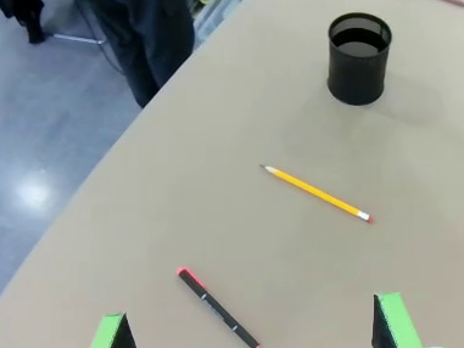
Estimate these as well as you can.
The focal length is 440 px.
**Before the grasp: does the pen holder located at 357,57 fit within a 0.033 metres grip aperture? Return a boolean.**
False

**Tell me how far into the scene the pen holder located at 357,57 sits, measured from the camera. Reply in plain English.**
Maybe 0.515 metres.

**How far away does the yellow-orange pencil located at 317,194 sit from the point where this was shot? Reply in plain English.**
0.546 metres, roughly.

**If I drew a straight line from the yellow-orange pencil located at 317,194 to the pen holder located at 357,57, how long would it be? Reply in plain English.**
0.177 metres

